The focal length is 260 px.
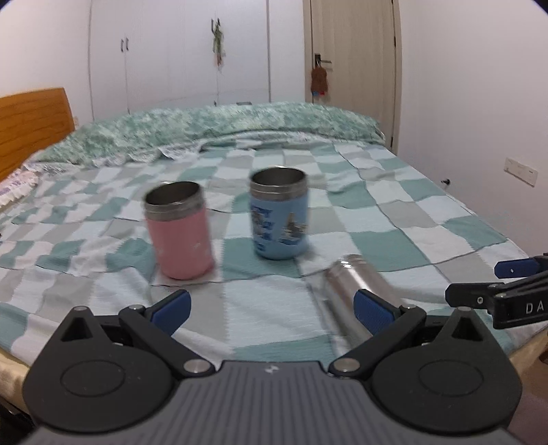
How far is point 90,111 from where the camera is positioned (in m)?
1.838

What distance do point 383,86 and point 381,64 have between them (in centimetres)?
22.1

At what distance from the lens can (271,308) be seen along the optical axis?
27.2cm

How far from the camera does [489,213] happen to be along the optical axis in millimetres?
1200

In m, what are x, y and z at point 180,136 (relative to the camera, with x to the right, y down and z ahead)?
(-0.393, -0.389, 0.986)

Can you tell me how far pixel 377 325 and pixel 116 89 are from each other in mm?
2628

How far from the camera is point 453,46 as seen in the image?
1136 millimetres

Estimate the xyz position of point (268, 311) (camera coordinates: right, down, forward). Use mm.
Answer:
(-5, 90, 268)

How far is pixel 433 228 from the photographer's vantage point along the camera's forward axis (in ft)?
1.326

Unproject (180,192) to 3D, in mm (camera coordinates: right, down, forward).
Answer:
(-124, -48, 324)

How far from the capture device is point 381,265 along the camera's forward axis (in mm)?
333

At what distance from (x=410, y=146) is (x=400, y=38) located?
109.6 centimetres

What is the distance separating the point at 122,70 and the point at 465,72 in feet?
9.173

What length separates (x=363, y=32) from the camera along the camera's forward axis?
1683mm

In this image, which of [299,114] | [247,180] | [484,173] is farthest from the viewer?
[484,173]

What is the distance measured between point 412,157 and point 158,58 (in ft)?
8.080

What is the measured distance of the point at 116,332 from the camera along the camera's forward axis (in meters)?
0.081

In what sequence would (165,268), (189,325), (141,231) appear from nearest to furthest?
(189,325) < (165,268) < (141,231)

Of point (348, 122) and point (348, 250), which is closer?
point (348, 250)

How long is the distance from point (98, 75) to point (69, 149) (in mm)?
1414

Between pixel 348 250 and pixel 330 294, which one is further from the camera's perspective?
pixel 348 250

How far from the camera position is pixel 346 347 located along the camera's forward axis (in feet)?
0.723

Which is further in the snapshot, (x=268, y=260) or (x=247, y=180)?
(x=247, y=180)
